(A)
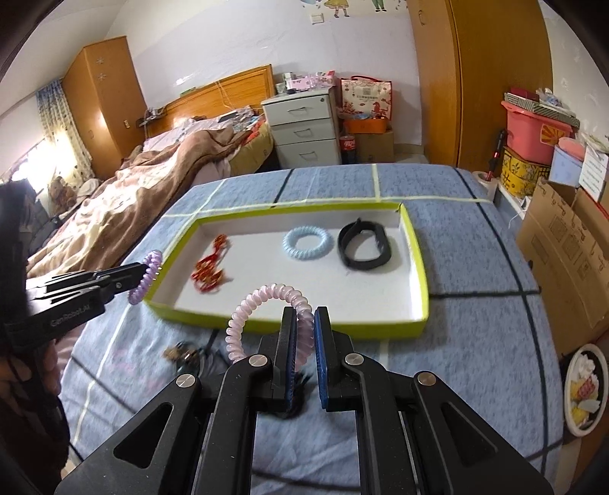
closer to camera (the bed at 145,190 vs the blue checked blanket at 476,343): the blue checked blanket
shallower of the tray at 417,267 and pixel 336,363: pixel 336,363
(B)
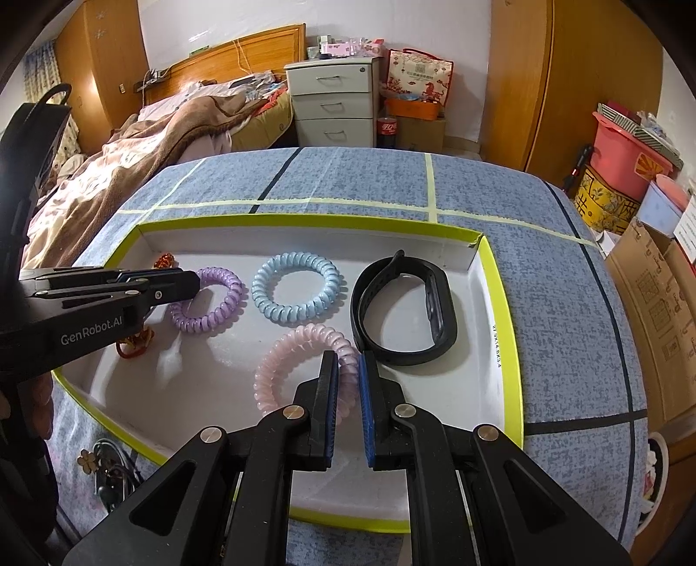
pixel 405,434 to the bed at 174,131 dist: 0.87 m
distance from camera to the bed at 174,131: 0.55 m
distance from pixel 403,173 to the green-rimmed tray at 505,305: 0.18 m
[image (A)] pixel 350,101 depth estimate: 1.28 m
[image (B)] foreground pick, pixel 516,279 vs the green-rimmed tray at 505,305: the green-rimmed tray at 505,305
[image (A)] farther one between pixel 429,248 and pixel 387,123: pixel 387,123
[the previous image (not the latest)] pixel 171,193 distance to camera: 0.69 m
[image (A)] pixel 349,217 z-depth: 0.27 m
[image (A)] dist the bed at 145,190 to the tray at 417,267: 0.92 m
